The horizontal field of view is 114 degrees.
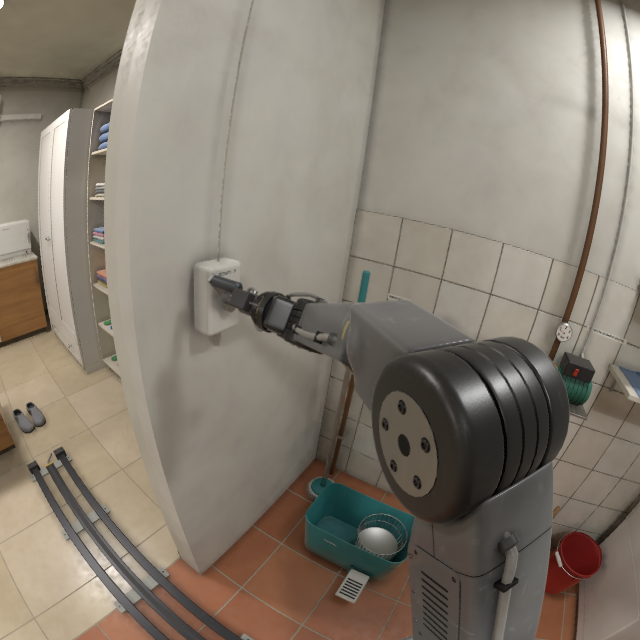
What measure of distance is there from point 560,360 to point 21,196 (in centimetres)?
449.0

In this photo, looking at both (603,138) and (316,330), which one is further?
(603,138)

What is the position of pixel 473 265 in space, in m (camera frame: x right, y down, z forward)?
(0.572, -0.203, 1.089)

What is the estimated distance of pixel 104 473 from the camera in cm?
135.0

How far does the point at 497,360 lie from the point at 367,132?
1258mm

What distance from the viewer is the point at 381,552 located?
111.9cm

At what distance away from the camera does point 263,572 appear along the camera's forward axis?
1.075 meters

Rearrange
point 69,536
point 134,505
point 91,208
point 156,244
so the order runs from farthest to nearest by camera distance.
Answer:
point 91,208, point 134,505, point 69,536, point 156,244

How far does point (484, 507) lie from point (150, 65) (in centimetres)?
68.9

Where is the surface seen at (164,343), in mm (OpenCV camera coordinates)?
(-332, 50, 628)

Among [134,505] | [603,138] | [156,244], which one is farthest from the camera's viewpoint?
[134,505]

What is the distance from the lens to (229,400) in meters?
0.896

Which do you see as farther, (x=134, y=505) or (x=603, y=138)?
(x=134, y=505)

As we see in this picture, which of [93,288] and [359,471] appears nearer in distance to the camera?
[359,471]

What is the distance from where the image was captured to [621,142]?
0.648 m

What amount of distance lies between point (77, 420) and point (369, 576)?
1.965 metres

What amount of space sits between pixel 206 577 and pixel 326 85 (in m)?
1.897

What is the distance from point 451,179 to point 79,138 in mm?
2246

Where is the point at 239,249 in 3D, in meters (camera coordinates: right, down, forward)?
(-0.196, -0.172, 0.751)

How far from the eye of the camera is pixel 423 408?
143 mm

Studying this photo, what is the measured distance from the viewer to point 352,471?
167.9 cm

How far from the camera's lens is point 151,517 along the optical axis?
3.949 feet

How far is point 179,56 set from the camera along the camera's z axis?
0.406m
